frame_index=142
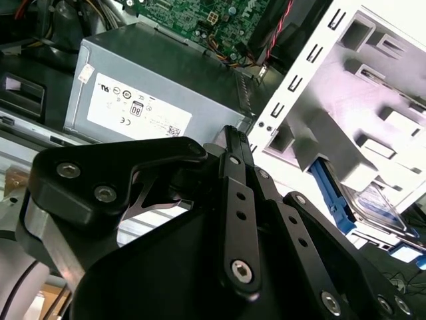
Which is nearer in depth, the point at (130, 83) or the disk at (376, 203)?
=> The point at (130, 83).
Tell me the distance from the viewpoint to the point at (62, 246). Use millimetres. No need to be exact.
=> ~69 mm.
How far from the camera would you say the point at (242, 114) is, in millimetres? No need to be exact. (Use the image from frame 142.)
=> ~211 mm.
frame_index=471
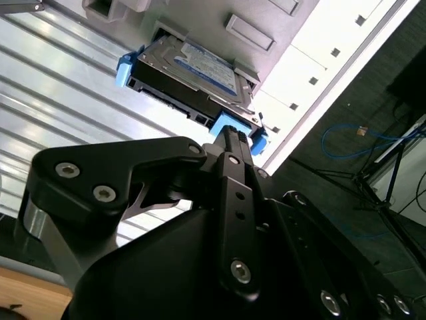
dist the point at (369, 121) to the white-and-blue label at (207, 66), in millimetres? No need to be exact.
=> ~1241 mm.
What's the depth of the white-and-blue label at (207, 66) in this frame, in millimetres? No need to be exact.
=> ~244 mm.
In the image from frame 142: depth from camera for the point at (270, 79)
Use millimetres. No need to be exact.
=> ~263 mm.
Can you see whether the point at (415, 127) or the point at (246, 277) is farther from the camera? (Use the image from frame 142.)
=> The point at (415, 127).
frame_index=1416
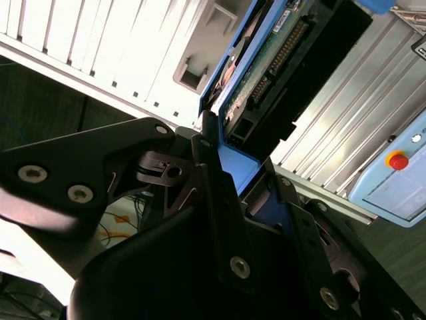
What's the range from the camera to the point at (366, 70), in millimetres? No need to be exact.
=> ~454 mm.
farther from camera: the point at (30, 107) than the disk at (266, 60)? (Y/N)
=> Y.
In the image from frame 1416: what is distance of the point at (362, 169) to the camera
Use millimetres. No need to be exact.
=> ~547 mm.
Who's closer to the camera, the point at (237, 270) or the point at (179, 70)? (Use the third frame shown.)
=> The point at (237, 270).
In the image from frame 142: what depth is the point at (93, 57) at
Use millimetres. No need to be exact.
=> ~190 mm.
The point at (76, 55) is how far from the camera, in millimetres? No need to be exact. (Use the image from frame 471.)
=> ~322 mm.
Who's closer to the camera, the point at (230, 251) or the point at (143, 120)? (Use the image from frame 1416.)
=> The point at (230, 251).
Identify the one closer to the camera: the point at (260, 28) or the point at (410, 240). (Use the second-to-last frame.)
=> The point at (260, 28).
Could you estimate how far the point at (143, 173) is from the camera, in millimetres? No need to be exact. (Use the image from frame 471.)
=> ~95 mm.
